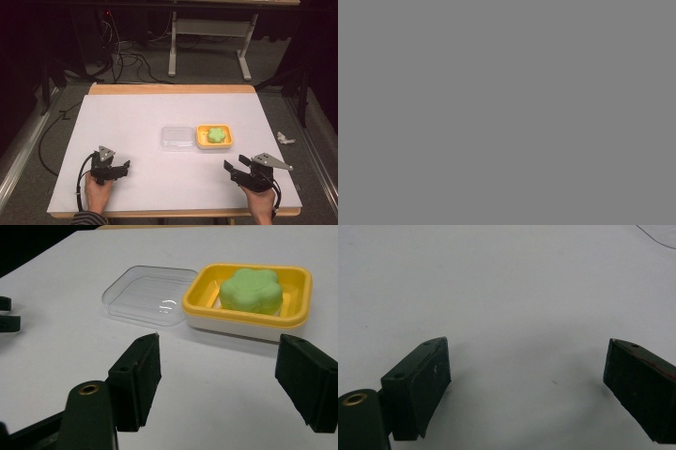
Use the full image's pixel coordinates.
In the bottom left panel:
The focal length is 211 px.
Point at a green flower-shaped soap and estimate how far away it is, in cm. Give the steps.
Location: (250, 291)
Edge pixels: (220, 286), (282, 294)
Size in pixels = sqrt((282 - 220)^2 + (294 - 286)^2) = 63 px
Real size ≈ 6.3 cm
Distance = focal length * real size / size in pixels = 211 * 6.3 / 63 = 21.1 cm
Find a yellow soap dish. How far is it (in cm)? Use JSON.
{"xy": [247, 320], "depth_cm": 20.0}
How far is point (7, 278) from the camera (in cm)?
45.1
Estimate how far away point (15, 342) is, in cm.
29.6
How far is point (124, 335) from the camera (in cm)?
26.4
